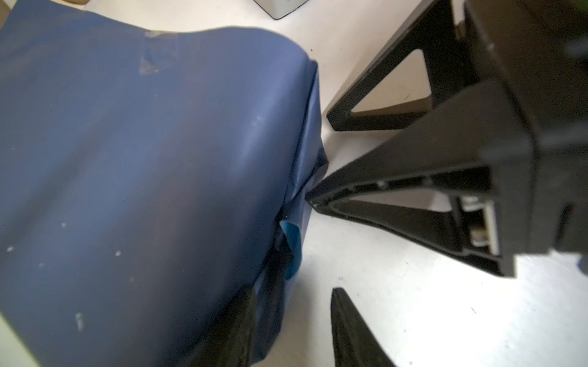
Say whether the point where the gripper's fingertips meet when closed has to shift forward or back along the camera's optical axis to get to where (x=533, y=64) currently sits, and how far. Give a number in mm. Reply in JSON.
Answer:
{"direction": "back", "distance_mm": 46}

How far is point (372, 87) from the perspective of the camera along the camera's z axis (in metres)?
0.122

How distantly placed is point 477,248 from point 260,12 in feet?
0.864

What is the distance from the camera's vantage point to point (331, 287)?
12.4 centimetres

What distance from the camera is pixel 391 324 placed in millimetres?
112

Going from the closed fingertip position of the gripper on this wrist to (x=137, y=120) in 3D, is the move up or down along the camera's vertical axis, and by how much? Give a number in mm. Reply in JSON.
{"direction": "up", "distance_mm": 75}

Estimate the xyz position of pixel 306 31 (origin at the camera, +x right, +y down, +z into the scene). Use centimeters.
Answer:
(1.3, -13.5, 19.5)

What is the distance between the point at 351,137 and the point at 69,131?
14.9 centimetres

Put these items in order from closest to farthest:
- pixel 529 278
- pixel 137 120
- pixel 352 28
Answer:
pixel 137 120, pixel 529 278, pixel 352 28

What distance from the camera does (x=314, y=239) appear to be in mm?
134

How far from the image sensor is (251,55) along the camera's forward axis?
0.286 ft

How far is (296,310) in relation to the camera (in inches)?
4.92

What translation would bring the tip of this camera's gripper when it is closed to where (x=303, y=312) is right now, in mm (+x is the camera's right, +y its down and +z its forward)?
(7, 22, 30)

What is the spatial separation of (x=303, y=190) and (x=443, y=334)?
0.101m

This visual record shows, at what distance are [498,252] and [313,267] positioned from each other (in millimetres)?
88

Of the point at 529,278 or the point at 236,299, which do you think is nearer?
the point at 236,299

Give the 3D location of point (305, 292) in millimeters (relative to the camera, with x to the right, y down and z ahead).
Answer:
(8, 63, 127)

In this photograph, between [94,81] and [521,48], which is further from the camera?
[94,81]

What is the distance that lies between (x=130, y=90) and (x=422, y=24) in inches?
5.32

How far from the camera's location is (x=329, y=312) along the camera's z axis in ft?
0.397

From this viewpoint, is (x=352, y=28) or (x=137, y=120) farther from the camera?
(x=352, y=28)

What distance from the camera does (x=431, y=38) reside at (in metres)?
0.097

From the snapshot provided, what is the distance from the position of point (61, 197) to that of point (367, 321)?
0.486 ft

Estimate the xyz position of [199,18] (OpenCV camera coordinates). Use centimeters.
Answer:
(-11.1, -18.4, 24.3)

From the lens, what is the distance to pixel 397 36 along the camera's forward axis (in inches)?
4.11

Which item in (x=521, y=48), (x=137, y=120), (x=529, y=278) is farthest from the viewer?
(x=529, y=278)

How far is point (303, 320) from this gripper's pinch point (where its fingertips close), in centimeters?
3.9
